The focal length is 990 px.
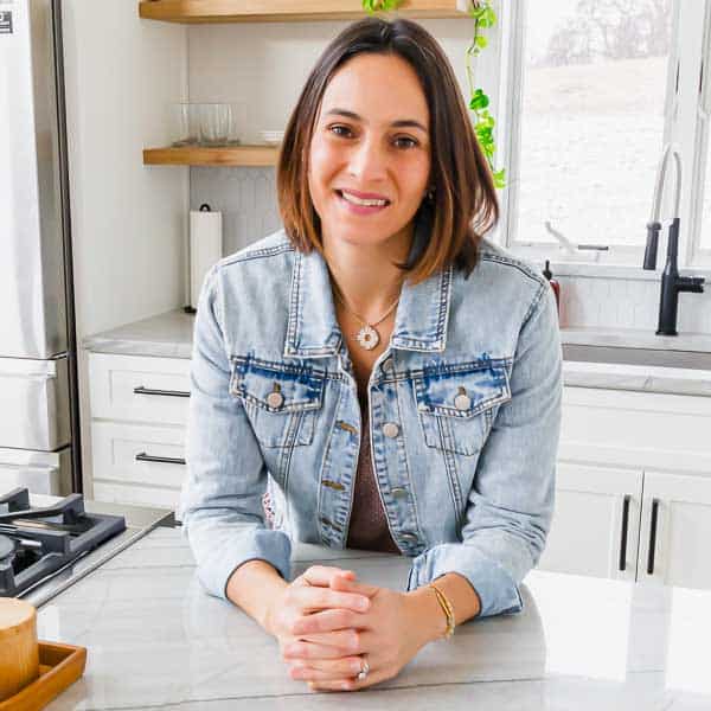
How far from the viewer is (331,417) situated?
1.40 m

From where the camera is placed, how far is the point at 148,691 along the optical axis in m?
0.99

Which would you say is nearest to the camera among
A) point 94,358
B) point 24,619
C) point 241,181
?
point 24,619

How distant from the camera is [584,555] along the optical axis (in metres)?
2.63

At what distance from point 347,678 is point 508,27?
8.71 feet

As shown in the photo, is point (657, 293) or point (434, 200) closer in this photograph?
point (434, 200)

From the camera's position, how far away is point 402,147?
134 cm

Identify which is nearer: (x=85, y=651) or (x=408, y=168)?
(x=85, y=651)

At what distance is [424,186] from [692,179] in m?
2.05

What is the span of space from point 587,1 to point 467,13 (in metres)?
0.46

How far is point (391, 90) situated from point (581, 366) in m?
1.43

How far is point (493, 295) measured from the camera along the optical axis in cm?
139

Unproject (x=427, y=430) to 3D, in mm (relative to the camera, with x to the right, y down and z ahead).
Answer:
(100, 105, 1379)

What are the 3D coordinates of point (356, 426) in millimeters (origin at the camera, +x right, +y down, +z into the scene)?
(1, 99, 1390)

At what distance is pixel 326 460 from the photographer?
1.42 meters

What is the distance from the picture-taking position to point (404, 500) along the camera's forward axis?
1415 millimetres

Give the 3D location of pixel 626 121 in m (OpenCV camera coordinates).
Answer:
(0.87, -0.75, 3.18)

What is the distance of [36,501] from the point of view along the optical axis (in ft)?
5.05

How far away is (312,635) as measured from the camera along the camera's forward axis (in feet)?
3.43

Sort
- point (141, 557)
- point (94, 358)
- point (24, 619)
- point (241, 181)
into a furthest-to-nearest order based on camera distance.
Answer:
point (241, 181) → point (94, 358) → point (141, 557) → point (24, 619)

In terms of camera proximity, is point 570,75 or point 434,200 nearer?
point 434,200

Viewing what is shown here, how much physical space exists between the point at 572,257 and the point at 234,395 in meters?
2.08

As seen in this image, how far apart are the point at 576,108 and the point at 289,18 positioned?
38.4 inches
